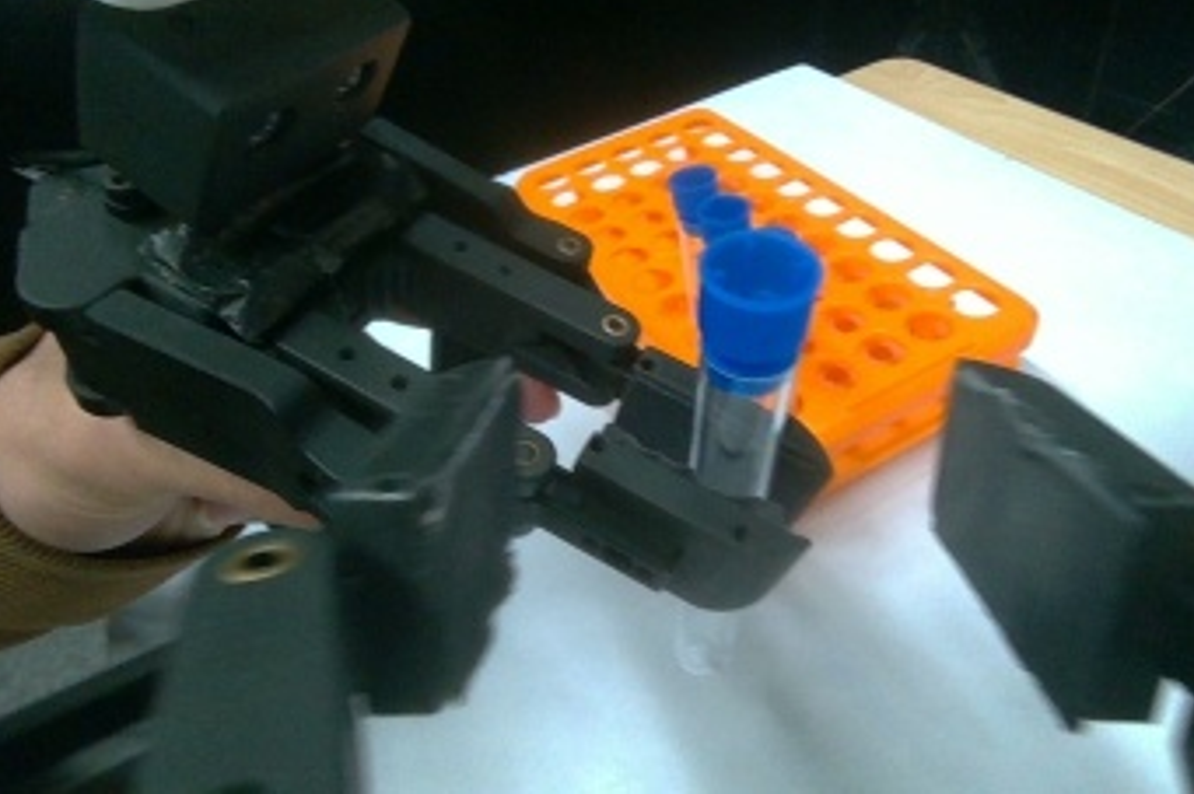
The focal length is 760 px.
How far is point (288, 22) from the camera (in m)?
0.114
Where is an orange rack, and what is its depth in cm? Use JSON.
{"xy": [915, 313], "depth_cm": 28.3}
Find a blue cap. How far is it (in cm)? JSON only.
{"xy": [761, 267], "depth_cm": 10.3}
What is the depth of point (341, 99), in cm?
12.8
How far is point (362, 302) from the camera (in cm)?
15.0
